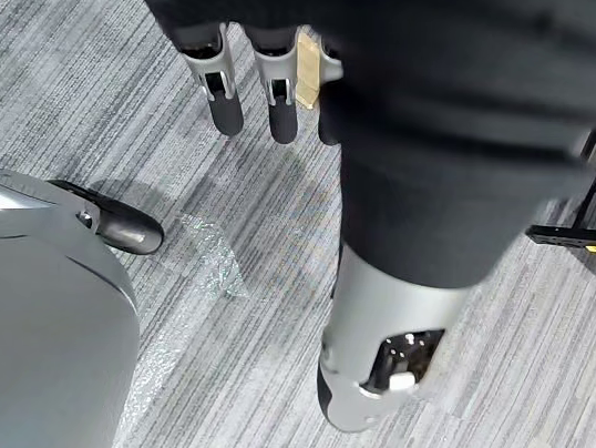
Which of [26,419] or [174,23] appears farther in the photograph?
[26,419]

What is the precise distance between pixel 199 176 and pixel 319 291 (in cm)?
31.1

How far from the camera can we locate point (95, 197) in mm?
553

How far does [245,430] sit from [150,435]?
0.534 ft

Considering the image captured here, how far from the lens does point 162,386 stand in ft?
1.98

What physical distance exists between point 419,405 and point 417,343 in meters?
0.72

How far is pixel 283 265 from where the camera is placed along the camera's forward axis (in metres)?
0.64

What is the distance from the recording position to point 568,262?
2.576 feet

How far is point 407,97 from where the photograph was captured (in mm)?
65

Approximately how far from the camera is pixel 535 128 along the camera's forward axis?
0.193ft

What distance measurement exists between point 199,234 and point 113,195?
5.97 inches

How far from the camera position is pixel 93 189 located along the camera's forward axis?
0.58 metres

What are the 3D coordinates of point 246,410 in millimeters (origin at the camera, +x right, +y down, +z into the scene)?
(-94, 349, 639)

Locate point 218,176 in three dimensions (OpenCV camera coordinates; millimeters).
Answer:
(-142, -86, 619)

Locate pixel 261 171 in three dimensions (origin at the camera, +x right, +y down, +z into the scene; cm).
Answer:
(-6.6, -10.0, 63.5)

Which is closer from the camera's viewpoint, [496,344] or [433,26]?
[433,26]

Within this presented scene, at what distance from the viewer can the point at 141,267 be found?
23.39 inches

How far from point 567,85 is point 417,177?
3.2cm

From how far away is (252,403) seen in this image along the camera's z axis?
2.105 ft

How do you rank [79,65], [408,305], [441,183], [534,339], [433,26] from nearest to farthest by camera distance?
[433,26], [441,183], [408,305], [79,65], [534,339]

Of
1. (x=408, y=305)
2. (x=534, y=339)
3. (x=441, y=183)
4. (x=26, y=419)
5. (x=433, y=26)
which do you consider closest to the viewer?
(x=433, y=26)

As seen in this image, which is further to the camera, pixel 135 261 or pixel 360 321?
pixel 135 261

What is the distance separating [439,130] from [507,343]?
0.88 metres
